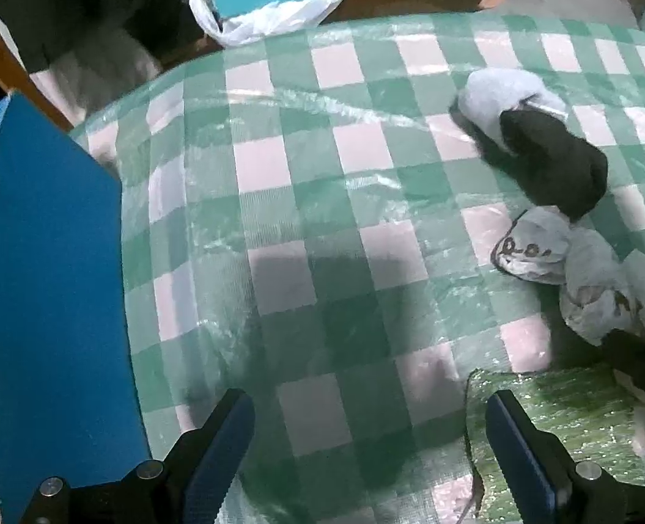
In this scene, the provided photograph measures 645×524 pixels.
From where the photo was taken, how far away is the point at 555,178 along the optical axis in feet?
0.548

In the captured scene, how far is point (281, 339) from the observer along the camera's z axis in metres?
0.178

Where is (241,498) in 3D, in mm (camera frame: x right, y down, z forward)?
(-42, 112, 151)

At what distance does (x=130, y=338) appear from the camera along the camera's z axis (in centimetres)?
19.2

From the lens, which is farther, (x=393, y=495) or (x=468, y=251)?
(x=468, y=251)

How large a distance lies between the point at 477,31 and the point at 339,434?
284 mm

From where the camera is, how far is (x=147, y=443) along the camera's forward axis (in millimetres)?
172

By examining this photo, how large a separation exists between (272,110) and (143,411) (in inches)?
7.55

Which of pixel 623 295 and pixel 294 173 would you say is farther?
pixel 294 173

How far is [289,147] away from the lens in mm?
214

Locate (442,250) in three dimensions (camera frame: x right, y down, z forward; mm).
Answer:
(64, -7, 194)

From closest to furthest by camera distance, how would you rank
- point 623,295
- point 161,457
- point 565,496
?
point 565,496 → point 623,295 → point 161,457

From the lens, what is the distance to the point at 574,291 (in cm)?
14.8

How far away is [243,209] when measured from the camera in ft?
0.656

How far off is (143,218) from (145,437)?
0.413 ft

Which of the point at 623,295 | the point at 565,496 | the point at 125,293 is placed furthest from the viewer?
the point at 125,293

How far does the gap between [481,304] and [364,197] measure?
0.086m

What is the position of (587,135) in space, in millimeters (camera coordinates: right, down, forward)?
(186, -97, 210)

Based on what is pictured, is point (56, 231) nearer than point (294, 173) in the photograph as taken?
Yes

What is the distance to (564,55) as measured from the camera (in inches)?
8.64

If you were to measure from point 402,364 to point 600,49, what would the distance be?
0.310 meters

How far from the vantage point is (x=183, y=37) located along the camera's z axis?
63.3cm

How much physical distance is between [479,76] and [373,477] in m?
0.221
